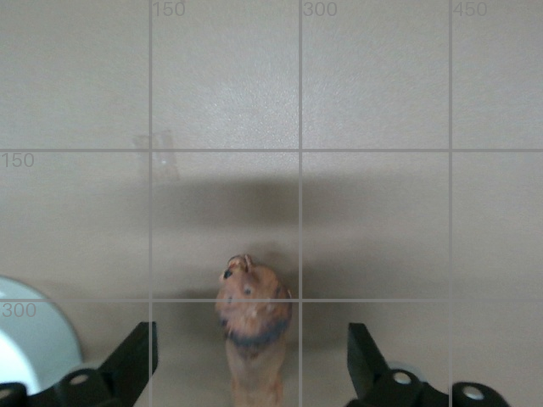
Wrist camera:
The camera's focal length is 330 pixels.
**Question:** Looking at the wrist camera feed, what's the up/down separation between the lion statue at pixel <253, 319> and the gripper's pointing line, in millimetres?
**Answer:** up: 20 millimetres

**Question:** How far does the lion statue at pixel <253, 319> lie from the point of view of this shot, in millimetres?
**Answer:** 132 millimetres

